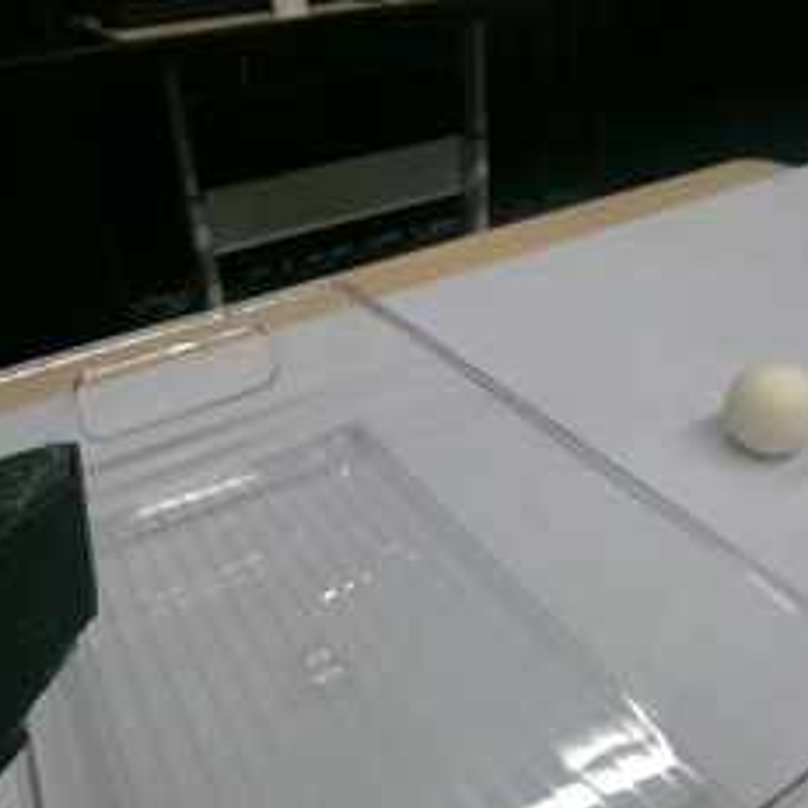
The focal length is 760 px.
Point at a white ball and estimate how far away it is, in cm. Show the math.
Position in the image: (774, 397)
Edges: (740, 443), (807, 376)
Size in the image = sqrt((807 - 740)^2 + (443 - 376)^2) = 95 px
Real size ≈ 3.9 cm
Distance = focal length * real size / size in the image = 760 * 3.9 / 95 = 31.2 cm
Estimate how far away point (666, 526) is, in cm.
19.9
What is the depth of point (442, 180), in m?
2.007
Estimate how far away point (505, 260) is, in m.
0.588
